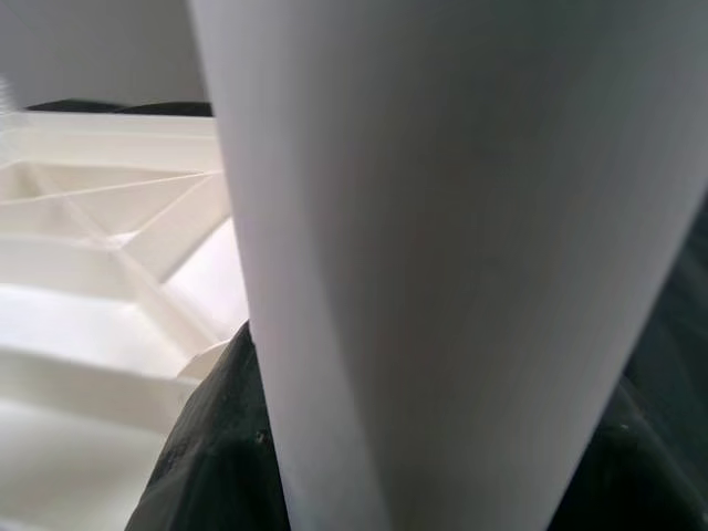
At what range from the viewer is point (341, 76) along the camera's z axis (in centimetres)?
4.2

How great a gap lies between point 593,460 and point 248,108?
0.208ft

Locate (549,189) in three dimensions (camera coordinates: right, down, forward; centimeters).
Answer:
(2.0, -0.7, 4.5)

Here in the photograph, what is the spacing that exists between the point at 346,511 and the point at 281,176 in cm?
4.5

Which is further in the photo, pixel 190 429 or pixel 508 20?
pixel 190 429

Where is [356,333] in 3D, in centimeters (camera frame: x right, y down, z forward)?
(0.0, 0.9, 5.3)

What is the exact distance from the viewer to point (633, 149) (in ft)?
0.149

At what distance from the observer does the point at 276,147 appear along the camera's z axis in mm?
47

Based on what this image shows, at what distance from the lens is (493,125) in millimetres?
42

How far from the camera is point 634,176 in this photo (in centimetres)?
4.7

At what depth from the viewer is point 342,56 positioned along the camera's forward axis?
41mm

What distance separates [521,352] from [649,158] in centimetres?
2.5

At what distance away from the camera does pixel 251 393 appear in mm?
63

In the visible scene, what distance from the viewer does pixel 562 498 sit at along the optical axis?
0.062 meters

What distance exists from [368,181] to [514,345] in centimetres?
2.6

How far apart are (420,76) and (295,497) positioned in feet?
0.185

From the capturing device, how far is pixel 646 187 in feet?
0.159

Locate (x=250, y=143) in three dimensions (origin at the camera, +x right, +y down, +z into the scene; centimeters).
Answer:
(-1.1, -1.3, 4.8)
